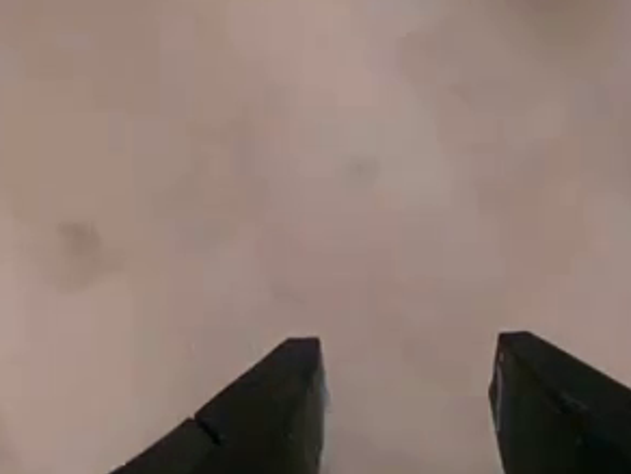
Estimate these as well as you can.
how far is pixel column 621, row 265 from pixel column 197, row 174 in real life Answer: Around 0.188 meters.
How much distance lies between pixel column 249, row 351 and pixel column 182, row 74, point to point? Answer: My estimate is 0.128 meters.
I want to know how far pixel column 249, row 351 is from the camera. Answer: 0.314 meters, roughly.
What's the camera's distance to pixel column 292, row 323? Answer: Roughly 0.311 meters from the viewpoint.
Distance of pixel column 197, row 174 from camera < 0.2 meters? Answer: no
How far are pixel column 292, row 323 and pixel column 11, row 295 from each other? Answer: About 0.133 meters apart.
Compute the depth of pixel column 621, row 265 in camera coordinates. Answer: It's 0.292 meters away.
How far off is pixel column 182, row 74 from whoever took this picture? Answer: Pixel column 182, row 74 sits about 0.318 meters away.
